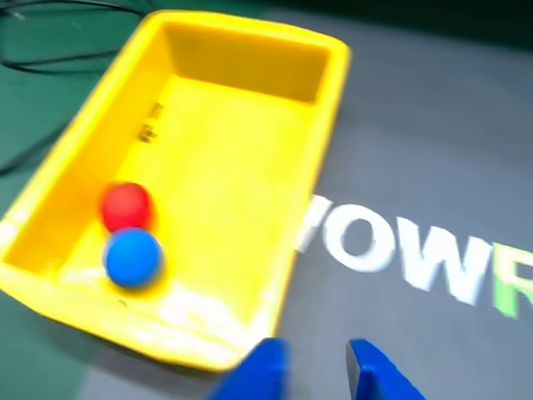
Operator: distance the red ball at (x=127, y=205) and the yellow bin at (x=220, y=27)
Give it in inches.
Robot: Roughly 5.4 inches.
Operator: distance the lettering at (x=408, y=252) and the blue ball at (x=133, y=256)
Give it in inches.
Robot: Roughly 6.6 inches.
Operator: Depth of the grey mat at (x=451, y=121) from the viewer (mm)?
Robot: Roughly 273 millimetres.
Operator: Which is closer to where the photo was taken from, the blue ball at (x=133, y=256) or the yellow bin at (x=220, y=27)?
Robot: The blue ball.
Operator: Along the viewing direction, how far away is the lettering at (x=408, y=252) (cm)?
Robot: Roughly 22.8 centimetres.
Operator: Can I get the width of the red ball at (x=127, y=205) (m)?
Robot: Roughly 0.031 metres.
